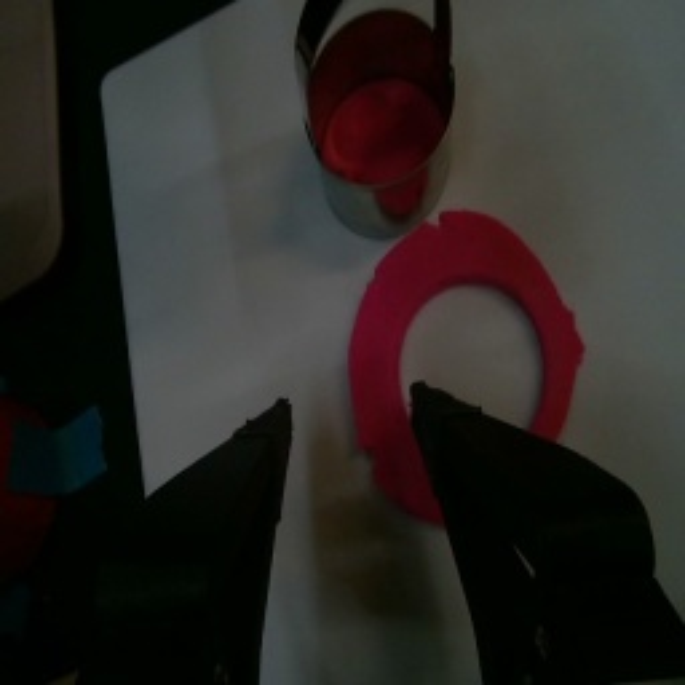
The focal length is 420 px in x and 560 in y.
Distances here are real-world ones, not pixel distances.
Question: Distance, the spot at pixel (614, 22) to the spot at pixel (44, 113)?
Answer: It's about 28.2cm.

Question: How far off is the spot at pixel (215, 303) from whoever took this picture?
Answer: 18.7cm from the camera.

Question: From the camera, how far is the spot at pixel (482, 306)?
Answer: 16.5cm.

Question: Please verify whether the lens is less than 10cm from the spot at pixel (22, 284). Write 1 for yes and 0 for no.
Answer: 0

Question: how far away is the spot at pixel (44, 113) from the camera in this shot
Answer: 22.5cm from the camera.

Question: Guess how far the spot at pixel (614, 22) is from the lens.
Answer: Looks like 17.4cm.

